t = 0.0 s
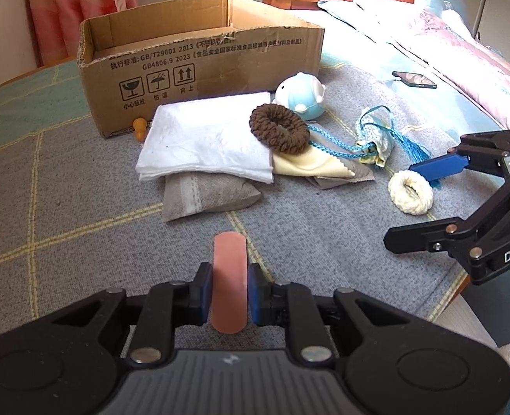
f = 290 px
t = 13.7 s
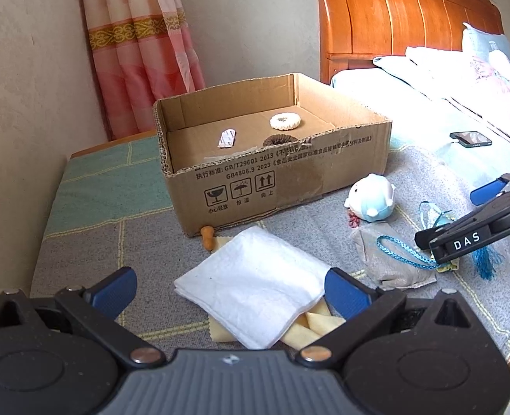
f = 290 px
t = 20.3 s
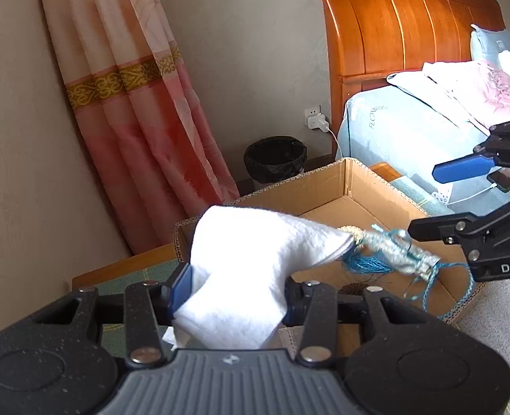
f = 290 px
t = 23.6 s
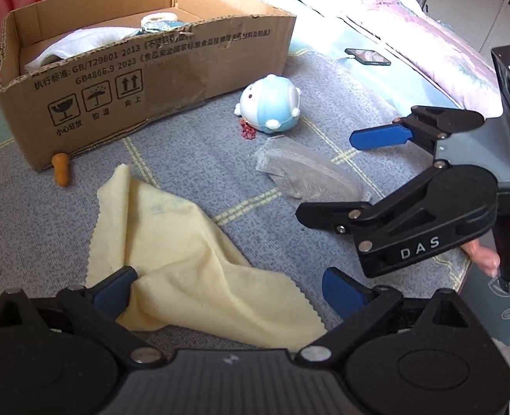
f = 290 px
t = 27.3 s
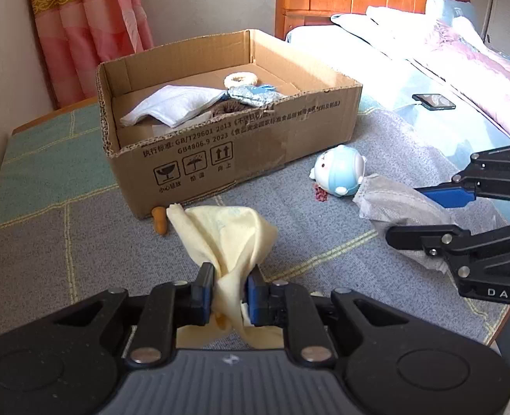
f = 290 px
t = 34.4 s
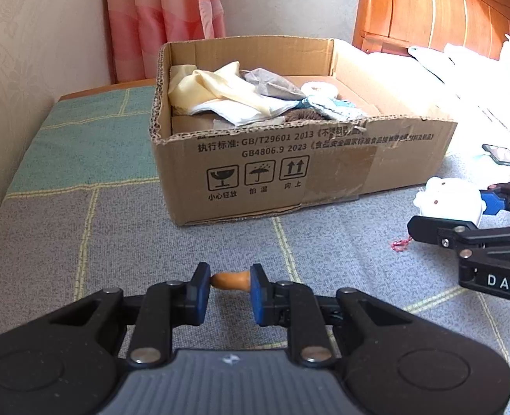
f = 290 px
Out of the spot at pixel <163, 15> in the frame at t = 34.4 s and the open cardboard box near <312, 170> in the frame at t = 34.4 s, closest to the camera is the open cardboard box near <312, 170> in the frame at t = 34.4 s.
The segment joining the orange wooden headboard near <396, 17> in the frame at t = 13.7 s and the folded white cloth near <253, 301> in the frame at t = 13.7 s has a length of 149.9 cm.
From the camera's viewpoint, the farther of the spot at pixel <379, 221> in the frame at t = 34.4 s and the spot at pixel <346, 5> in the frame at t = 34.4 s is the spot at pixel <346, 5> in the frame at t = 34.4 s.
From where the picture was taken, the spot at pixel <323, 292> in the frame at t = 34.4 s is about 18.1 cm away.
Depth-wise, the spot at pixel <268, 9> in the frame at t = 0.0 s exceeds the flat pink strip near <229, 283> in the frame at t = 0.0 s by 18.8 cm.
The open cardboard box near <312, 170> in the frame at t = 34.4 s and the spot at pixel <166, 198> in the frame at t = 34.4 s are 10.0 cm apart.
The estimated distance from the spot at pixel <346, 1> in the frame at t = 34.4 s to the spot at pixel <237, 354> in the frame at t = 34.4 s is 137.9 cm.
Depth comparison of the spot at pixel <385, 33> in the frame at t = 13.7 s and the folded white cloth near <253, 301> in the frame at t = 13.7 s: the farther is the spot at pixel <385, 33> in the frame at t = 13.7 s.
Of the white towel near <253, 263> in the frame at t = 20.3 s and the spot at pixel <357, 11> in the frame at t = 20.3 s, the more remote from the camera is the spot at pixel <357, 11> in the frame at t = 20.3 s.
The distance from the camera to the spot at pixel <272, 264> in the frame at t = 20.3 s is 11.5 cm.
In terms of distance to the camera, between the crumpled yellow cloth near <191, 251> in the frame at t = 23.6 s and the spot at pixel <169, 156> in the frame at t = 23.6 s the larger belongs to the spot at pixel <169, 156> in the frame at t = 23.6 s.
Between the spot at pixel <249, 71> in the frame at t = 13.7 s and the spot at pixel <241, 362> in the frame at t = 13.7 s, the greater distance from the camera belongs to the spot at pixel <249, 71> in the frame at t = 13.7 s.
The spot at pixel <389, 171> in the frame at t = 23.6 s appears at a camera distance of 24.6 cm.
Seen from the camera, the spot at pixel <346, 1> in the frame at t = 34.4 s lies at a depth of 99.0 cm.
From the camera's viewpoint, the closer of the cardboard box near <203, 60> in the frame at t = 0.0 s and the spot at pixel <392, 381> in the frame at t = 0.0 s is the spot at pixel <392, 381> in the frame at t = 0.0 s.
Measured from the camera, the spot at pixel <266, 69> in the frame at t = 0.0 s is 27.0 cm away.
